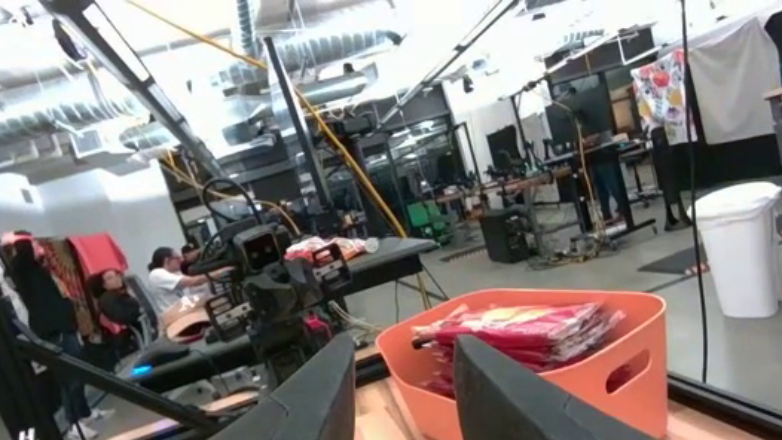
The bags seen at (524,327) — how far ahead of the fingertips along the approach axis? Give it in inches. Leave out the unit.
12.4

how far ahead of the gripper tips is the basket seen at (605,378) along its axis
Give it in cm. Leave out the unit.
21.4

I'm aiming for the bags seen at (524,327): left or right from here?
right

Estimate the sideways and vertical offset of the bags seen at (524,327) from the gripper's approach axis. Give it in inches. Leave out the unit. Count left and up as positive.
(-5.6, -6.2)

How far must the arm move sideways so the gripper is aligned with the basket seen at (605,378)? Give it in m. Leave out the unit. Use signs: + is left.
-0.172

